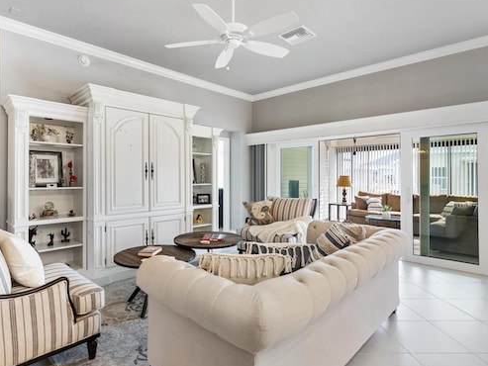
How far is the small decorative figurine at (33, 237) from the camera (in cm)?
338.9
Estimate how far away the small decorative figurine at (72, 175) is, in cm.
379.7
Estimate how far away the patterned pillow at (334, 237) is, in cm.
237.0
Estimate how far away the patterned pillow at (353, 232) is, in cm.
266.0
